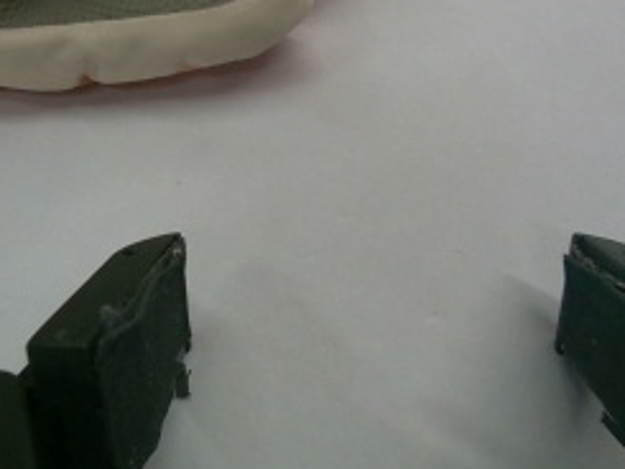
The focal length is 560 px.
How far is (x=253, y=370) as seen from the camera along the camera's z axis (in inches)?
4.30

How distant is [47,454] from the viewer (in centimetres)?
6.3

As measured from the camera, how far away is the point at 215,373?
10.9 centimetres

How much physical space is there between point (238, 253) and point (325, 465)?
0.156ft

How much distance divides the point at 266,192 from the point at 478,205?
4.9 cm

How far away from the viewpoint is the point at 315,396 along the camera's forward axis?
10.7 cm

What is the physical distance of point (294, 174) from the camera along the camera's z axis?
0.434 feet

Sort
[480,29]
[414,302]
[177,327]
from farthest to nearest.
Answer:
[480,29] → [414,302] → [177,327]

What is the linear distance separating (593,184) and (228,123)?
0.09m

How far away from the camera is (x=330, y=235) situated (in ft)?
0.41

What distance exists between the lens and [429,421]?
0.10 m

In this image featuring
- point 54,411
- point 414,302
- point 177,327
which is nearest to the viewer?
point 54,411

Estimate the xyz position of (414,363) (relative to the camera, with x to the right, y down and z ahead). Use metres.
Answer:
(0.020, 0.026, 0.110)

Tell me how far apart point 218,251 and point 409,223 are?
4.3 centimetres

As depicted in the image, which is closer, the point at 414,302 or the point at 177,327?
the point at 177,327

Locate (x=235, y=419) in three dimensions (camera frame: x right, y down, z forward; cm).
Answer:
(-1.4, 3.5, 10.5)

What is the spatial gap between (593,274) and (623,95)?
84 millimetres

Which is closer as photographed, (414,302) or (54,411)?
(54,411)

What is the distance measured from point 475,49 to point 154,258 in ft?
0.36

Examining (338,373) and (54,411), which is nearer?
(54,411)

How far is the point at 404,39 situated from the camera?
0.507ft

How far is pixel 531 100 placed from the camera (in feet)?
0.46

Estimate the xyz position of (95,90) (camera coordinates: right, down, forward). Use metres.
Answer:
(-0.056, -0.038, 0.146)
